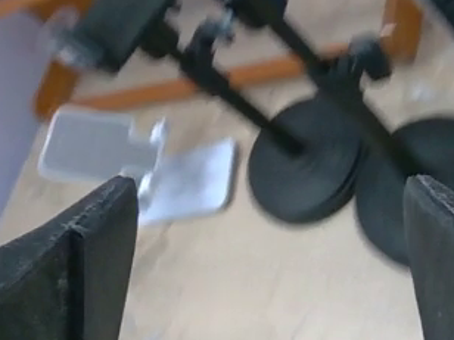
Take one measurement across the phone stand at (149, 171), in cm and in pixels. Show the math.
Actual span ≈ 16.0 cm
Edges: (45, 142), (231, 194)
Apparent span = sqrt((231 - 45)^2 + (194 - 142)^2) = 193 px
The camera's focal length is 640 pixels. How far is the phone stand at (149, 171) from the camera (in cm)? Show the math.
Distance = focal length * actual span / apparent span = 640 * 16.0 / 193 = 53.1 cm
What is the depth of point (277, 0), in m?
0.300
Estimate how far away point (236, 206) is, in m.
0.541
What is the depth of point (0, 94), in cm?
78.8
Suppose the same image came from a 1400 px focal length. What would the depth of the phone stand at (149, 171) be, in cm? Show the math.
Distance = focal length * actual span / apparent span = 1400 * 16.0 / 193 = 116.1 cm
